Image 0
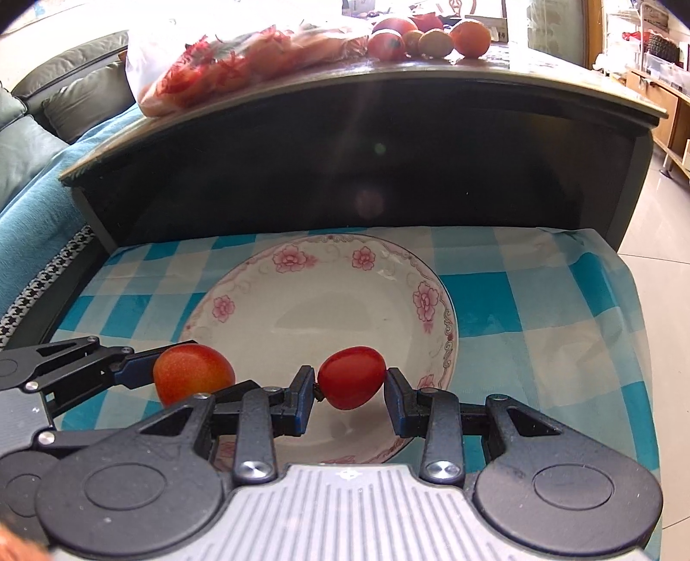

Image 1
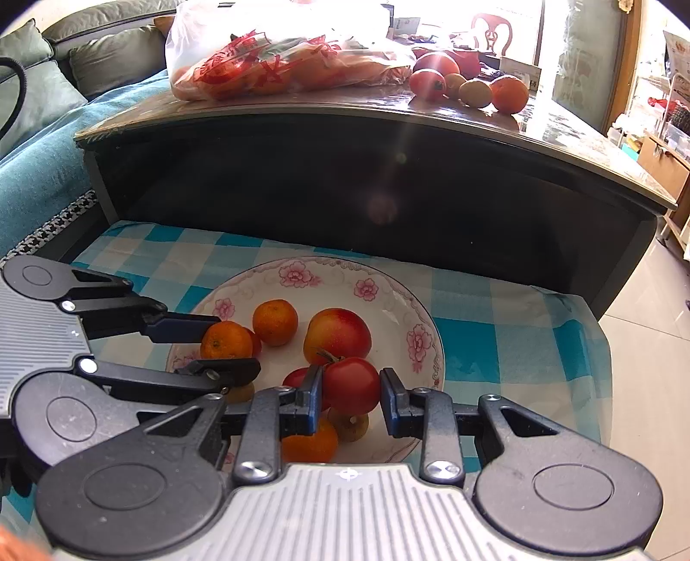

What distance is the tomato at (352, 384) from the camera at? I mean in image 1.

126 millimeters

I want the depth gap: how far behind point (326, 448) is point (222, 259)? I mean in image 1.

145 millimeters

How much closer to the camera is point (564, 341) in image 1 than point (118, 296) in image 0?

78 millimeters

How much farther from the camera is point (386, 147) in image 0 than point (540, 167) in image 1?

35 millimeters

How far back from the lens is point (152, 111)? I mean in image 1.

235 millimeters

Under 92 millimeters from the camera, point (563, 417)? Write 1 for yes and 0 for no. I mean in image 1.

0

